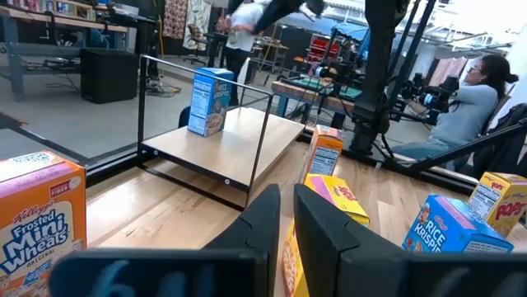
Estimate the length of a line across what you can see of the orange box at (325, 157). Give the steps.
Actual span ≈ 4.8 cm
Edge pixels: (308, 152), (336, 161)
Span in pixels = √((336 − 308)² + (161 − 152)²) = 29 px
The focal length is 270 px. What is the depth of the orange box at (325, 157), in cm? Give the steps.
Distance from the camera = focal length × actual span ÷ span in pixels = 270 × 4.8 ÷ 29 = 44.7 cm
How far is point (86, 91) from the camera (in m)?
3.043
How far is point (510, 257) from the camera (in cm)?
3.5
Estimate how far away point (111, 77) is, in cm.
304.9
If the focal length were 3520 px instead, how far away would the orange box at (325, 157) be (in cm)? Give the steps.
Distance from the camera = focal length × actual span ÷ span in pixels = 3520 × 4.8 ÷ 29 = 582.6 cm
